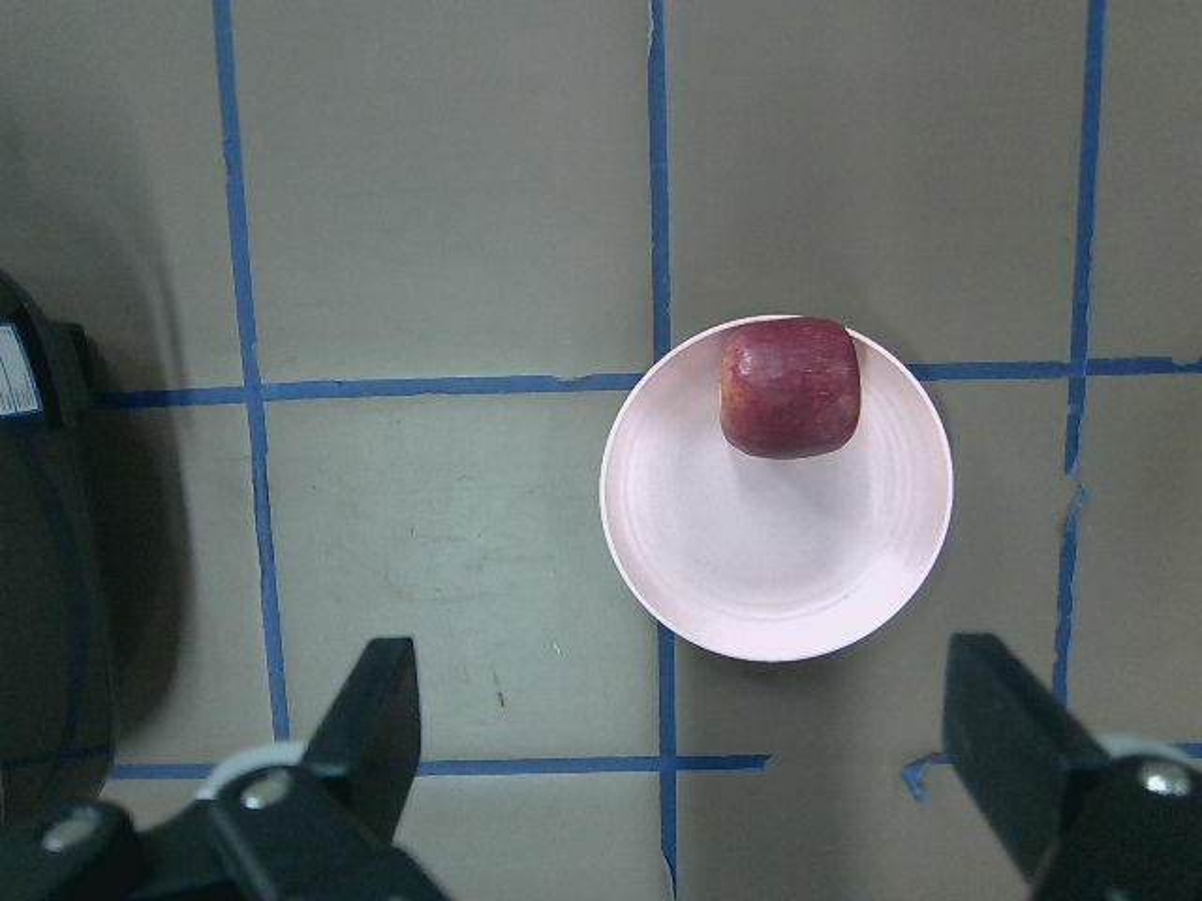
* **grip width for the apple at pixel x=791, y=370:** 7 cm
